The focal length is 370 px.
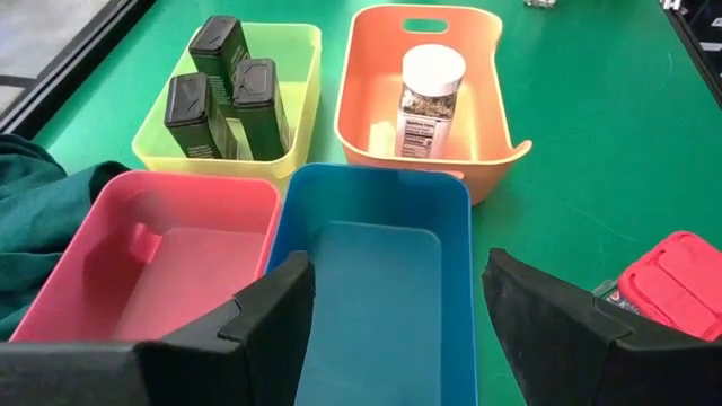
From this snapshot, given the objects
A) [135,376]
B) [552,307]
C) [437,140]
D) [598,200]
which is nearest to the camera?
[135,376]

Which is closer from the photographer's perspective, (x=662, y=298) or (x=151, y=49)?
(x=662, y=298)

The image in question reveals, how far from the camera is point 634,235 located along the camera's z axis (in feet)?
1.01

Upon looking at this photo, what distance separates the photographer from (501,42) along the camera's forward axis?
467 millimetres

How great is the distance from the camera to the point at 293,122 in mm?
386

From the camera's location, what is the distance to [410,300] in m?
0.28

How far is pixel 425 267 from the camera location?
29.1 cm

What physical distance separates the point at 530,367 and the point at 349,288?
0.683 ft

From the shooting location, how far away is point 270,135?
30.6 cm

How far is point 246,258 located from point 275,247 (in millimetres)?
75

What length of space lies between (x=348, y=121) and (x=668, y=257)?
239 mm

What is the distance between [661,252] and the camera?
0.683 ft

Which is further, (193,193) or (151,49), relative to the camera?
(151,49)

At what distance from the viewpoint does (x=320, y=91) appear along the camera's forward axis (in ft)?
1.33

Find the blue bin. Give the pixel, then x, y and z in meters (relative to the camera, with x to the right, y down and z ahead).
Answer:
(378, 281), at (0.011, 0.057, 0.285)

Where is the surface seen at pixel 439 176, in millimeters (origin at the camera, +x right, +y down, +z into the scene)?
(53, -22, 256)

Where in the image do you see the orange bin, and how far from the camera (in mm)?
[495,134], 319 mm

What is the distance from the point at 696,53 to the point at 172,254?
63.3cm

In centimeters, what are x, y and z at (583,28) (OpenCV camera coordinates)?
(29.4, -24.0, 48.4)
